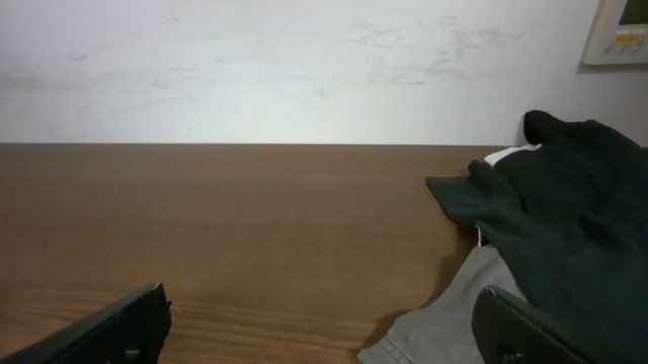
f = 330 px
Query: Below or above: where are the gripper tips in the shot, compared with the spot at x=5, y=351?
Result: above
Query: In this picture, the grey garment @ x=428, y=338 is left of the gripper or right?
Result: right
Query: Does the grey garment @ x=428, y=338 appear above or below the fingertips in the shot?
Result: below
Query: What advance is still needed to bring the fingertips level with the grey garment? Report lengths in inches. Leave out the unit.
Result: 4.4
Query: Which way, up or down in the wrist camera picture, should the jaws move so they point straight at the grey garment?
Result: down
